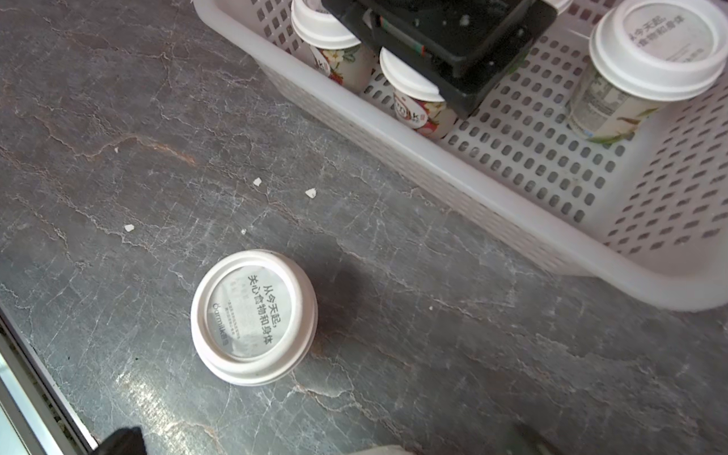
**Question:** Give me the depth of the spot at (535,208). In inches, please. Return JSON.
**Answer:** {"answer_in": 7.6}

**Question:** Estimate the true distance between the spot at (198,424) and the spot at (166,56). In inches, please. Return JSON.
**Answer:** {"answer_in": 12.9}

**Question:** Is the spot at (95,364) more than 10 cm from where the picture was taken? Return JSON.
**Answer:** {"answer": true}

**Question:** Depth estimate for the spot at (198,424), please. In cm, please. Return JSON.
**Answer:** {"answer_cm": 25.1}

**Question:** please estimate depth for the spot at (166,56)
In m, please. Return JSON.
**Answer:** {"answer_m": 0.373}

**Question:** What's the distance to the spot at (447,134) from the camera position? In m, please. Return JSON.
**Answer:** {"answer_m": 0.323}

